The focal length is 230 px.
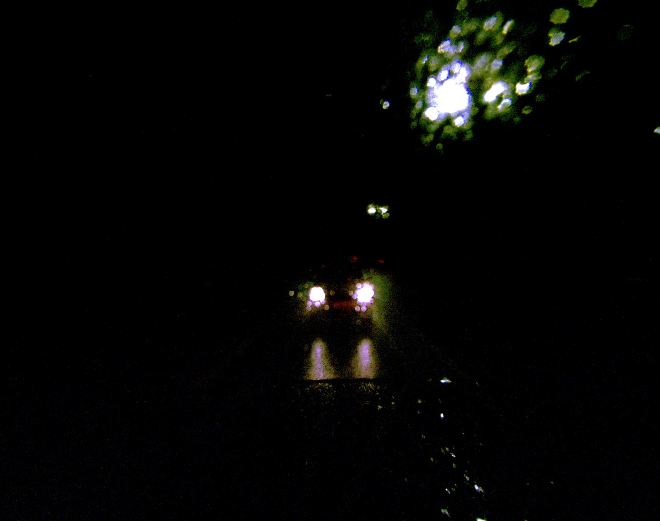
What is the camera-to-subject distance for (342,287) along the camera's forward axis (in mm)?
5342

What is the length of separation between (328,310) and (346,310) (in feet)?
1.37

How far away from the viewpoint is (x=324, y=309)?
558cm

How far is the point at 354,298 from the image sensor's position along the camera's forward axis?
566cm

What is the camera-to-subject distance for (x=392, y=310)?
23.7 feet

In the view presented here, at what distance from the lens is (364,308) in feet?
17.9

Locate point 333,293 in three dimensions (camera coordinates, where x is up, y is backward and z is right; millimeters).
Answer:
(-712, -5450, 60)

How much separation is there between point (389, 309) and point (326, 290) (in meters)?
2.64

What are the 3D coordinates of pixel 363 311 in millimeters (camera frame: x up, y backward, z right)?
(-1145, -5446, 751)

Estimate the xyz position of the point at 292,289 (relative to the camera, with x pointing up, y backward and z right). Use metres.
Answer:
(-1.48, -13.22, -2.24)

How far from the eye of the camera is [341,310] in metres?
5.37

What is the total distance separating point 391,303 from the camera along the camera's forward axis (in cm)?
843

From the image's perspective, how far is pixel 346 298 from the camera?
5479 mm

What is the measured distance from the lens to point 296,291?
12.4 meters

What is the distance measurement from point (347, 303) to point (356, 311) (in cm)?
29

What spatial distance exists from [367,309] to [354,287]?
0.77 metres
